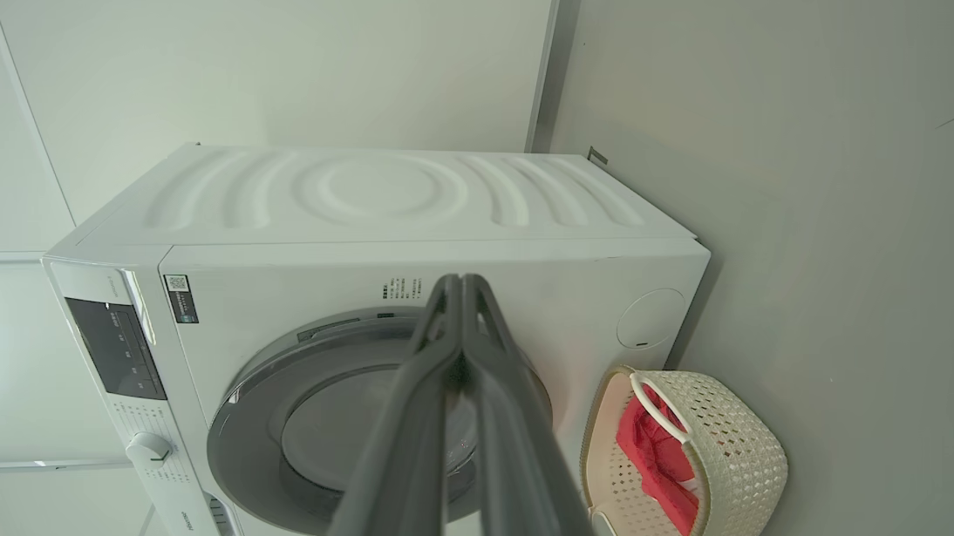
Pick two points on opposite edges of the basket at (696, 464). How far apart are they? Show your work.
Physical size ≈ 25.7 cm
Opposite edges: (582, 464), (786, 464)
Apparent size = 786 − 582 = 204 px
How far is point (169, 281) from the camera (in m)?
0.453
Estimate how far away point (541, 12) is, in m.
0.836
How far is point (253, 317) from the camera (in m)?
0.487
